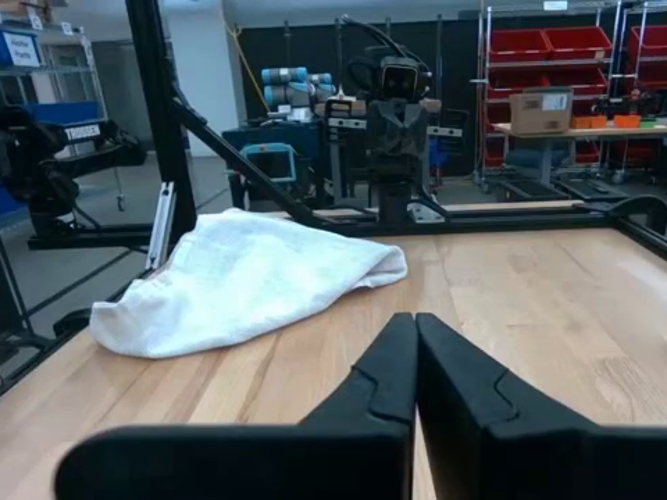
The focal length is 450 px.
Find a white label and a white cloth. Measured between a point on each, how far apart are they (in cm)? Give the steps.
White label: at (21, 46), depth ≈ 358.6 cm
White cloth: at (259, 271), depth ≈ 55.4 cm
Difference in the image plane ≈ 316.9 cm
Depth difference = 358.6 - 55.4 = 303.2 cm
Straight-line distance = √(difference in the image plane² + depth difference²) = √(316.9² + 303.2²) = 438.6 cm
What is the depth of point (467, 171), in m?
4.81
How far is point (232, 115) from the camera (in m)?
4.96
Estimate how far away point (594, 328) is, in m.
0.46
